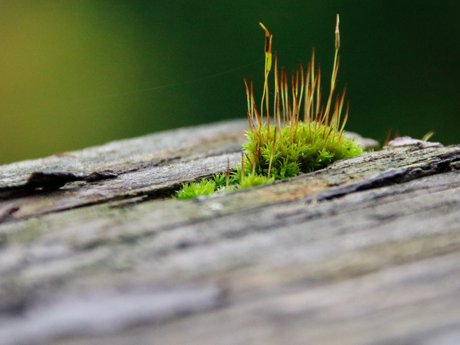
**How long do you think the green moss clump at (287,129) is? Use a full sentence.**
Judging from the image, the green moss clump at (287,129) is about 1.4 inches long.

